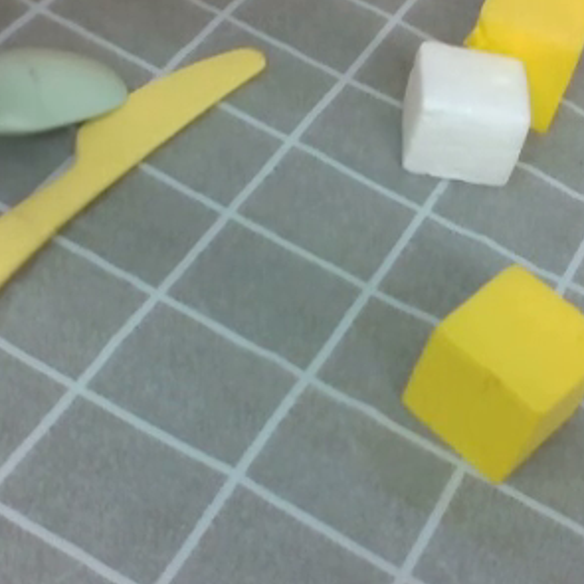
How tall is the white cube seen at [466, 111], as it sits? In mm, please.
30
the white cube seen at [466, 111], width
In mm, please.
39
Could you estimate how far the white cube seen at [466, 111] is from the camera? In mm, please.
367
